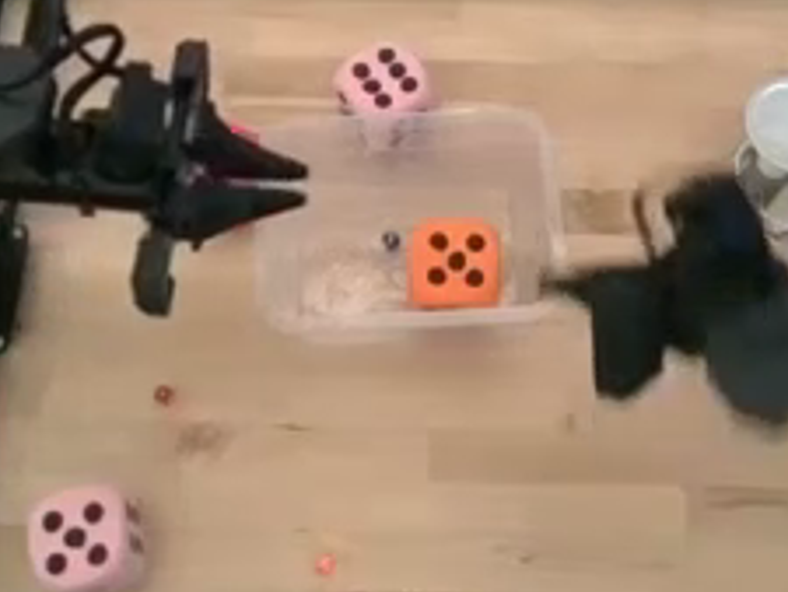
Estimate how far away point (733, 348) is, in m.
0.58
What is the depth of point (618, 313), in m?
0.63
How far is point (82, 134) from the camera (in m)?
0.70
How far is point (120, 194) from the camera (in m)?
0.70
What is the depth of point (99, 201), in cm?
71.0
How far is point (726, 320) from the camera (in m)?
0.66
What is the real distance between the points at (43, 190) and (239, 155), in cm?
12.5
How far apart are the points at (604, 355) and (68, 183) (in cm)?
34.6
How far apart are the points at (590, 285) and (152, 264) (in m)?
0.28
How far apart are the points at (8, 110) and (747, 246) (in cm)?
43.7
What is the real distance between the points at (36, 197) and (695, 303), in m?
0.42
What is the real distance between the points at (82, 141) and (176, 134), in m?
0.06
